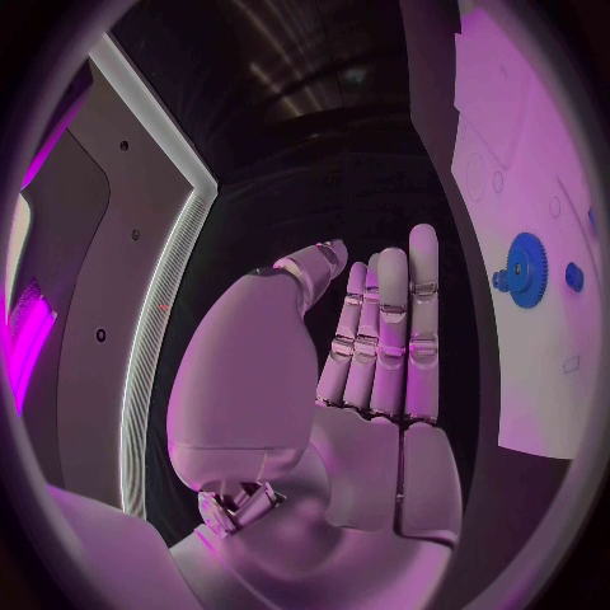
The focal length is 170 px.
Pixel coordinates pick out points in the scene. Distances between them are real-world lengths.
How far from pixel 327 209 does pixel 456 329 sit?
77.6cm

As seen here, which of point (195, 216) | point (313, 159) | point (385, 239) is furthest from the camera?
point (195, 216)

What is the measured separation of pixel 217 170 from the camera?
1475 mm

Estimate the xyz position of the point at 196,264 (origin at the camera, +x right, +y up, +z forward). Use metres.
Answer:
(-0.914, 0.271, 1.233)

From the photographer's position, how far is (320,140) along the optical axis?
3.584 feet

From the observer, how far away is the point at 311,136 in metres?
1.09

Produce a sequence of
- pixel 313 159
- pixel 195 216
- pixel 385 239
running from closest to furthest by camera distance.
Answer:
pixel 385 239 → pixel 313 159 → pixel 195 216

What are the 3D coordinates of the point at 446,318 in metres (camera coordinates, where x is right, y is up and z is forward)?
(0.544, -0.039, 0.541)

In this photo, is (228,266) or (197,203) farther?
(197,203)

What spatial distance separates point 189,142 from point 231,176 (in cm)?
62.8

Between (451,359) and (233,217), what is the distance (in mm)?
1482

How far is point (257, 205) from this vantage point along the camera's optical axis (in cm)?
112.7

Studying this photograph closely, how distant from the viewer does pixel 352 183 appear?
88.0cm

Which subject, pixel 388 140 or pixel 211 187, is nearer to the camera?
pixel 388 140

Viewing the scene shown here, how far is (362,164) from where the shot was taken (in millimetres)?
894

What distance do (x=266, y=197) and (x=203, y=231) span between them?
0.68m

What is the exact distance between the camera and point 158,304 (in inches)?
44.32

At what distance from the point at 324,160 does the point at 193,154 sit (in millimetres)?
1430

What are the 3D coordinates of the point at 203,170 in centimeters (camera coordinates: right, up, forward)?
(-109.0, 114.3, 141.2)

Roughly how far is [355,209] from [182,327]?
134.8 cm

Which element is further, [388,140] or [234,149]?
[234,149]

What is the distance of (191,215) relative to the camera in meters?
1.33

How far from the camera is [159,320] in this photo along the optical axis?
3.709ft
